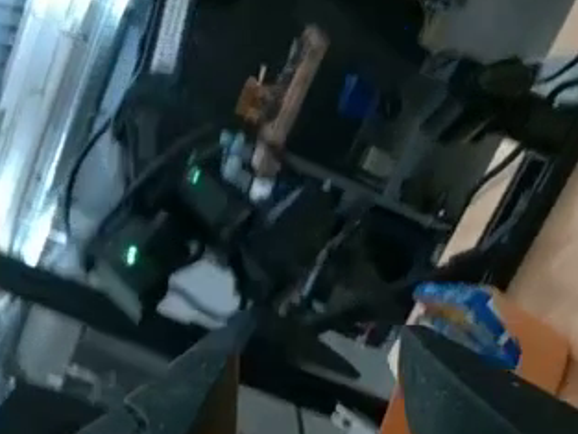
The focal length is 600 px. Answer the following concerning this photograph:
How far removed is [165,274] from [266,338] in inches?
3.55

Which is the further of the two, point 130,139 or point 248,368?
point 248,368

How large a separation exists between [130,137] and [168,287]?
120 millimetres

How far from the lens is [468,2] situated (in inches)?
160.31

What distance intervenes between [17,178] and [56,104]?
1.957 ft

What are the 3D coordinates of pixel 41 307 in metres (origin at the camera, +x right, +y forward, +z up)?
(-0.254, 0.594, -0.093)

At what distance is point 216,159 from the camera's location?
18.98 inches

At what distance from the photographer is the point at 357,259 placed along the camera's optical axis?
0.489 m

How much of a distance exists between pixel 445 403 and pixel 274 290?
0.374 metres

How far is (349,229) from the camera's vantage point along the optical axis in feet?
1.617

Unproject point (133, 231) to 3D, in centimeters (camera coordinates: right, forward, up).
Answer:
(-11.8, 44.8, -1.1)

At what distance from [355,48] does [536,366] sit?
34.9 centimetres

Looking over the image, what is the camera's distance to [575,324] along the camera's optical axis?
52.0cm

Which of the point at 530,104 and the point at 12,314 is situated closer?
the point at 530,104

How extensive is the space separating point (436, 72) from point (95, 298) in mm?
414

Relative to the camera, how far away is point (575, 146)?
61.1 cm

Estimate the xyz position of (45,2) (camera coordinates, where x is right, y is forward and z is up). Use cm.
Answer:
(-159.2, 385.6, 139.3)

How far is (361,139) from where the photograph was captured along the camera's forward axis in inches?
142.70

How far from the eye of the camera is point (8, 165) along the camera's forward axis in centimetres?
398.7

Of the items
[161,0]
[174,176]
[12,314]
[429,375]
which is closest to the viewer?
[429,375]

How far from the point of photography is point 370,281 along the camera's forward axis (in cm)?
49.0

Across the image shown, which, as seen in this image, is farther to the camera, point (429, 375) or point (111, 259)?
point (111, 259)

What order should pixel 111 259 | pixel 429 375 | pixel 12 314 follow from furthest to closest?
1. pixel 12 314
2. pixel 111 259
3. pixel 429 375
